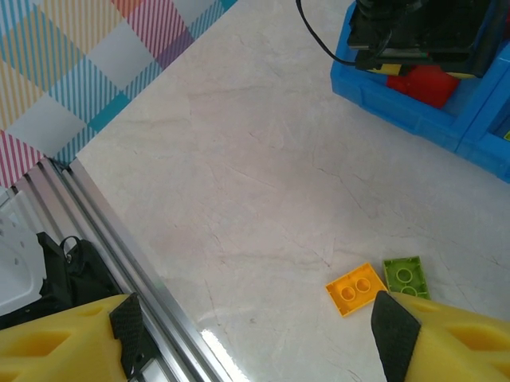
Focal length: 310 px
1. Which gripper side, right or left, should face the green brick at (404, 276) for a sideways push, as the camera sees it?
Right.
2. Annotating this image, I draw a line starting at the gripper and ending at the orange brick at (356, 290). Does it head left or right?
Right.
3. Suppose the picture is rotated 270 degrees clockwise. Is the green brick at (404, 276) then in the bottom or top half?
Top.
